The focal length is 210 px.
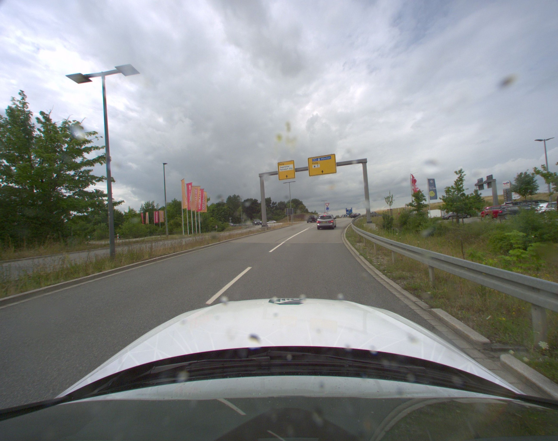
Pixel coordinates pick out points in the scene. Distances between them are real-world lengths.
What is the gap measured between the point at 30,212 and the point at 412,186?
42.5 metres

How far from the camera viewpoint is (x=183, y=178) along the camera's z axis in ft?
93.9

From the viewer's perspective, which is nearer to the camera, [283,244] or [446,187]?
[283,244]

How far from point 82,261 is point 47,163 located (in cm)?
1174

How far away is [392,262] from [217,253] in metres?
6.98

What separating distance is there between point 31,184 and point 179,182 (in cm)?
1647

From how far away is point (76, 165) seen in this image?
580 inches

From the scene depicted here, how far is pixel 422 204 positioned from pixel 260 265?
2967 cm

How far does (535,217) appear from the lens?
10.5m

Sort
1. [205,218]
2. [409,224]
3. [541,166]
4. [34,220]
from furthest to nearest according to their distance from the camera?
[205,218] → [409,224] → [34,220] → [541,166]

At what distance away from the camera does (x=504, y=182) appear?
4246 cm

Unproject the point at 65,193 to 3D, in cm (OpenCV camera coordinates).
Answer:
(-1633, -190, 1571)

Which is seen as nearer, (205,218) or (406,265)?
(406,265)

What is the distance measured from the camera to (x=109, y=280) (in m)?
5.37

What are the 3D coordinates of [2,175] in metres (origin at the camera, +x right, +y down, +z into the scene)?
(-18.76, -2.91, 13.98)

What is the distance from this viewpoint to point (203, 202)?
38.2 meters

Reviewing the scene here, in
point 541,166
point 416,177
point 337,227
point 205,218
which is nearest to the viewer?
point 541,166

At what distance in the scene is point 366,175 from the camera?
21565mm

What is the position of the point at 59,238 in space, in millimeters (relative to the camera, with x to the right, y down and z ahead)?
(-14873, 1232, 13875)

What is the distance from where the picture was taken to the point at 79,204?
14806 mm

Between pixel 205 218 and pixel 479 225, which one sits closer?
pixel 479 225

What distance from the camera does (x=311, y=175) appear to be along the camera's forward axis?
22908 millimetres

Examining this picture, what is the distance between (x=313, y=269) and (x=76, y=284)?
6081 mm
